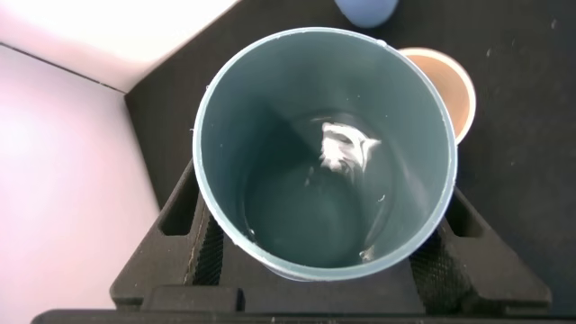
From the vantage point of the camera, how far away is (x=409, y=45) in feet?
0.97

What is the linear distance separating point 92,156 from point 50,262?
0.14 meters

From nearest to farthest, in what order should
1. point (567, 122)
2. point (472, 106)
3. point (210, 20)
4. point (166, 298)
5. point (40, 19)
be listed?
point (166, 298), point (472, 106), point (567, 122), point (40, 19), point (210, 20)

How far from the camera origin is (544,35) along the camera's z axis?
251 mm

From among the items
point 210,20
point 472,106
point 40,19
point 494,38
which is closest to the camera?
point 472,106

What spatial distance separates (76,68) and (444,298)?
493mm

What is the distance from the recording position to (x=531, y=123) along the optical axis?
0.25m

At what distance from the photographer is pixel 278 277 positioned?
1.030 ft

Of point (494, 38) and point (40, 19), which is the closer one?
point (494, 38)

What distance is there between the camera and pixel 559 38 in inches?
9.73

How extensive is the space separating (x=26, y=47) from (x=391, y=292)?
19.49 inches

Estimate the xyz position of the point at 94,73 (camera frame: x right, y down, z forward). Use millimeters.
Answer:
(-276, -128, 422)

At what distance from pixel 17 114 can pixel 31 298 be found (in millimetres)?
198

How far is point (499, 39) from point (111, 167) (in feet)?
1.48

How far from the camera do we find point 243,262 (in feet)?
1.09

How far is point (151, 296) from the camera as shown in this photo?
6.6 cm

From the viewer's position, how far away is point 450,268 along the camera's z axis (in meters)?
0.08

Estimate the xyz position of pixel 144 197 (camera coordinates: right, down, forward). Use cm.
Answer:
(-18.5, 4.9, 38.9)

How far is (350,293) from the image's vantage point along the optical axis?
0.28 m

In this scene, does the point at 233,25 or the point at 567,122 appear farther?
the point at 233,25

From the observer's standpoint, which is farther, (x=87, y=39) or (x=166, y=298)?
(x=87, y=39)

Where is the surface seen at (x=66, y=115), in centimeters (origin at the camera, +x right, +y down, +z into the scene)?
(-27.3, -5.7, 36.4)
